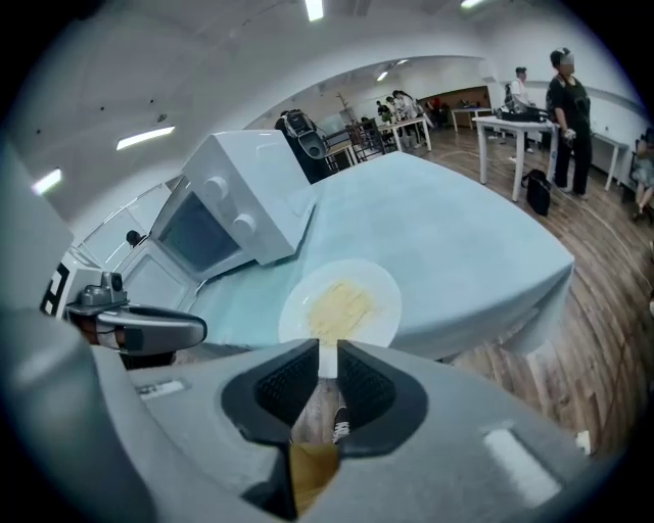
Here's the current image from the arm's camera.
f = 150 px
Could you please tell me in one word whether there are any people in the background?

Yes

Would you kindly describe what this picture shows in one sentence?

A gripper reaches toward a white plate of pale yellow food on a table with a light blue cloth, beside a white microwave-like appliance, with people and other tables in a large room behind.

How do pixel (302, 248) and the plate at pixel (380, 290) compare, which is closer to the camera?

the plate at pixel (380, 290)

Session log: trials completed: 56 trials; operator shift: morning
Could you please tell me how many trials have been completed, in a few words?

56 trials

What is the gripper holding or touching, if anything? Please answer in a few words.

The edge of a white plate

